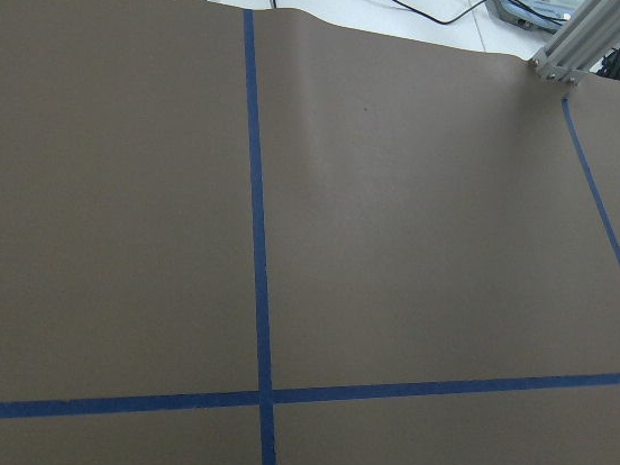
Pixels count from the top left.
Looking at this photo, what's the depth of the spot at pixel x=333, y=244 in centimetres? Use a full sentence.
Measured from the camera, the spot at pixel x=333, y=244 is 45.8 cm away.
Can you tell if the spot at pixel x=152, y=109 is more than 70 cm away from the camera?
nope
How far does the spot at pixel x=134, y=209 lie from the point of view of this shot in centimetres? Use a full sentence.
The range from the camera to the spot at pixel x=134, y=209 is 42.0 cm.
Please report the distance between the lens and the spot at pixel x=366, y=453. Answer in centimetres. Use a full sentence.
In camera coordinates, the spot at pixel x=366, y=453 has a depth of 38.6 cm.
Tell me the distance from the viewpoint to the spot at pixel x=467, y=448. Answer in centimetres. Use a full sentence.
The spot at pixel x=467, y=448 appears at a camera distance of 41.0 cm.
